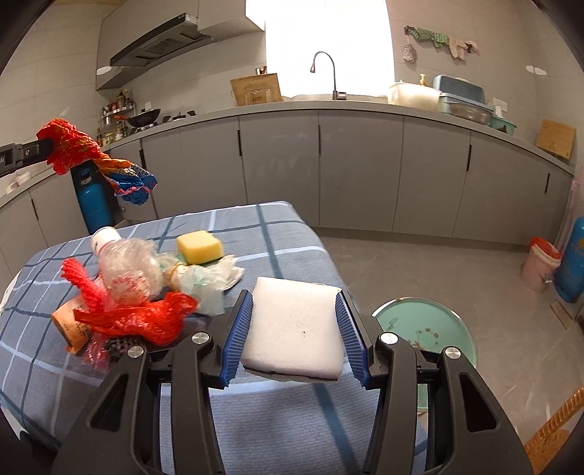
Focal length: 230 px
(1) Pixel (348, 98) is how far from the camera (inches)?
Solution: About 53.1 in from the camera.
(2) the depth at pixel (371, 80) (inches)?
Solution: About 48.7 in from the camera.
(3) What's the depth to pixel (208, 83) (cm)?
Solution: Depth: 144.3 cm.
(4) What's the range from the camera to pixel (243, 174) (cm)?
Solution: The camera is 122.4 cm from pixel (243, 174).
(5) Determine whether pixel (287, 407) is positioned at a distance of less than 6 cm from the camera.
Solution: Nope
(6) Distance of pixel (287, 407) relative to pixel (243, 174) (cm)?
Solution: About 122.3 cm, straight-line.
